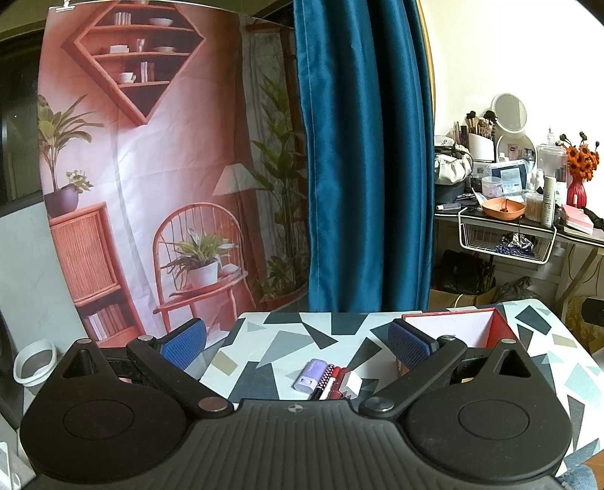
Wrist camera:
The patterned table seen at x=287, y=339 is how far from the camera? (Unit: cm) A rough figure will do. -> 67
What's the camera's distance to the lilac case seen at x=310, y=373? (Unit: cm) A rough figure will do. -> 52
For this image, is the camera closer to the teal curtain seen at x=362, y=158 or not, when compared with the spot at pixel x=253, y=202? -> Yes.
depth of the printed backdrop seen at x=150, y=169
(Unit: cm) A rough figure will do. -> 82
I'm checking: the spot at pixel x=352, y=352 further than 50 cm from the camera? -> Yes.
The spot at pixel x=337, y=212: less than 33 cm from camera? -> No.
